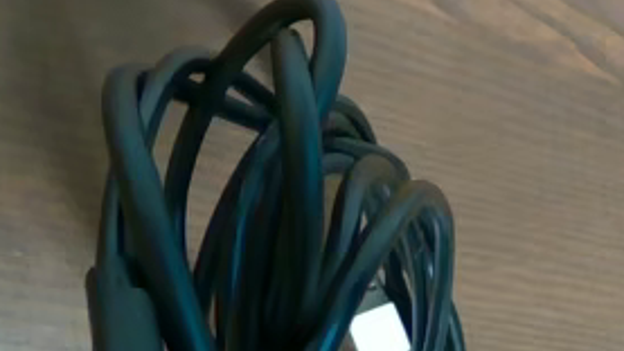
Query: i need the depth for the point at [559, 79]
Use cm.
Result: 33.5
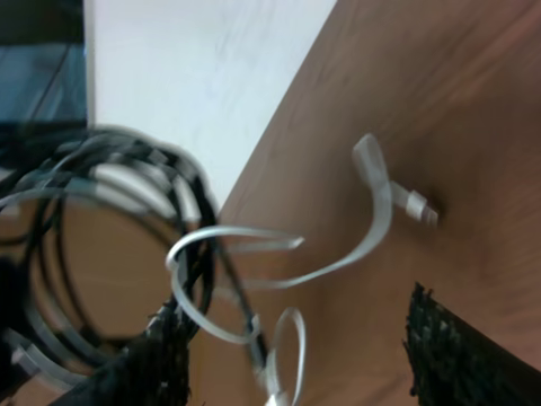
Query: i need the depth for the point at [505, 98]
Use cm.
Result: 23.9
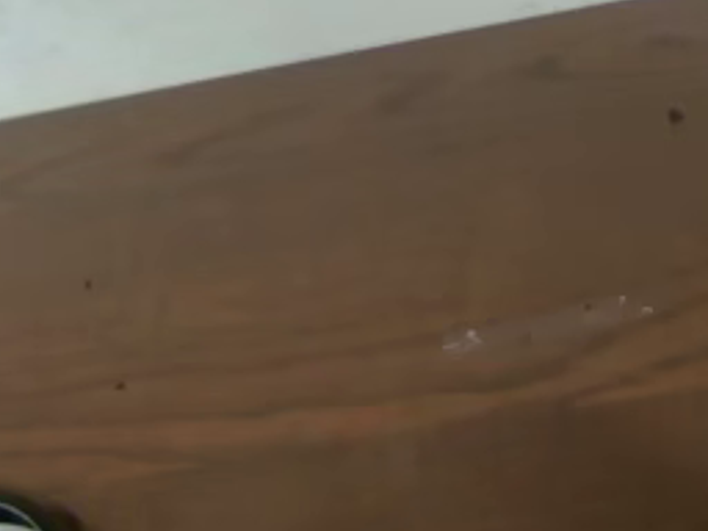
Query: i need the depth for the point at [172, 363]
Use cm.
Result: 38.5
